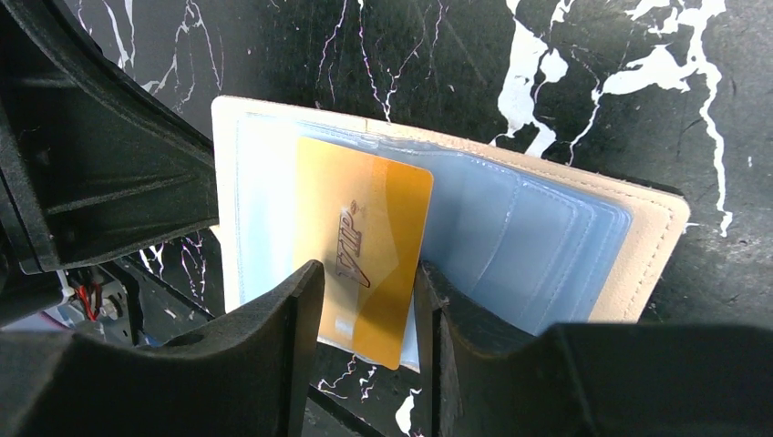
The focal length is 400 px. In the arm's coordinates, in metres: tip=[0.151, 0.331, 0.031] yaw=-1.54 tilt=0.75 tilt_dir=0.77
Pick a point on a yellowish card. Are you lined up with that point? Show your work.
Yellowish card: pixel (365, 228)
Going straight down, the gripper lands at: (366, 269)
Error right in the picture ≈ 0.002 m
Error up in the picture ≈ 0.018 m
Picture right, in the arm's axes = (cos(yaw), sin(yaw)) = (cos(-1.54), sin(-1.54)) = (0.031, -1.000)
Picture up, in the arm's axes = (-sin(yaw), cos(yaw)) = (1.000, 0.031)
Move = error right · picture right + error up · picture up = 0.002 · (0.031, -1.000) + 0.018 · (1.000, 0.031) = (0.018, -0.001) m
New position = tip + move = (0.151, 0.331) + (0.018, -0.001) = (0.169, 0.330) m
Distance to move = √(0.018² + (-0.001)²) = 0.018 m
Lined up (within 0.02 m)? 0.018 < 0.02, so yes
